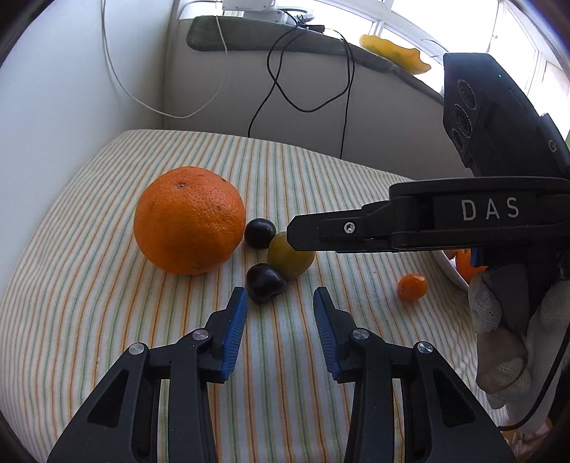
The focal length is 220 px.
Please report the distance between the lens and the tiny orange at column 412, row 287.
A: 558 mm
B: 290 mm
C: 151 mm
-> C
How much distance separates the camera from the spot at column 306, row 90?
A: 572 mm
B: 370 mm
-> B
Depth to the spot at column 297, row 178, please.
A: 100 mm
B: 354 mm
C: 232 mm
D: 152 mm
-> C
